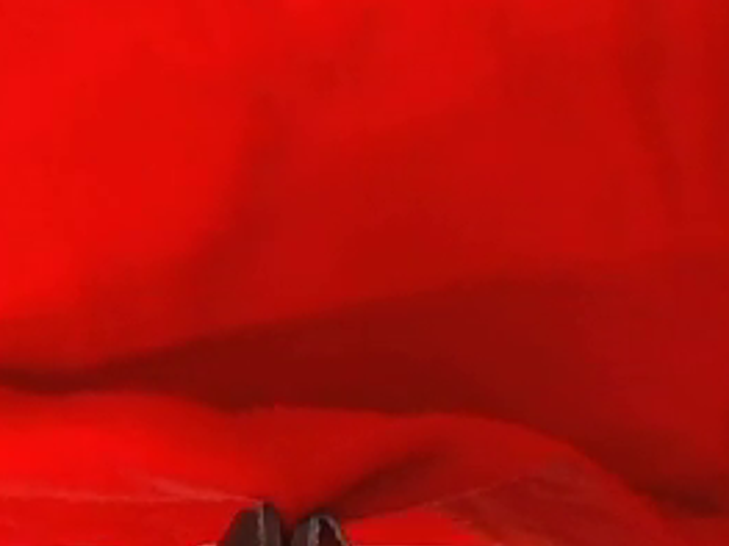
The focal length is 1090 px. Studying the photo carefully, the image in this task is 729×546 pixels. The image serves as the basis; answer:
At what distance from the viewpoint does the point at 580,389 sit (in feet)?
0.812

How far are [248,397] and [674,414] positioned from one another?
98 mm

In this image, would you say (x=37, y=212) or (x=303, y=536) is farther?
(x=37, y=212)

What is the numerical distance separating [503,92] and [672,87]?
0.034m

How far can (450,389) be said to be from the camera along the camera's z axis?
0.253 m

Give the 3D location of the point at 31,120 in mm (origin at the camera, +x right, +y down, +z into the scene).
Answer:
(-77, -35, 252)

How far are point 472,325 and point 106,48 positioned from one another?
0.102 meters

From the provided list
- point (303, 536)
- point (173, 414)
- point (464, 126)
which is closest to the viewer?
point (303, 536)

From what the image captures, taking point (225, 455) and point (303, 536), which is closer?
point (303, 536)

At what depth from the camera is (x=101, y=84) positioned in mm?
247

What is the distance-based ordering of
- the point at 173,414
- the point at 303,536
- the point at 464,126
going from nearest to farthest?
the point at 303,536 → the point at 464,126 → the point at 173,414

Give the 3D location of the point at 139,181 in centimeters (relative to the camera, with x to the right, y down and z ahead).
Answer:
(-5.2, -2.1, 25.1)

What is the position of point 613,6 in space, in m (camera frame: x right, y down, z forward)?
(0.049, -0.052, 0.229)

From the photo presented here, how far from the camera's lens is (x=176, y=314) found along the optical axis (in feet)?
0.849

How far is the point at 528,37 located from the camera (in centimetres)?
23.3

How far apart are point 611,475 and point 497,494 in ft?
0.082

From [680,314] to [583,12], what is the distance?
0.067 m

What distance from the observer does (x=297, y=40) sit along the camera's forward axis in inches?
9.38

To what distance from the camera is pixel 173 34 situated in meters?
0.242

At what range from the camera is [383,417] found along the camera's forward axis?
250mm

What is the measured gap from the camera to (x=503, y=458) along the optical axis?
9.42 inches

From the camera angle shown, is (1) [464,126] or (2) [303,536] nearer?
(2) [303,536]
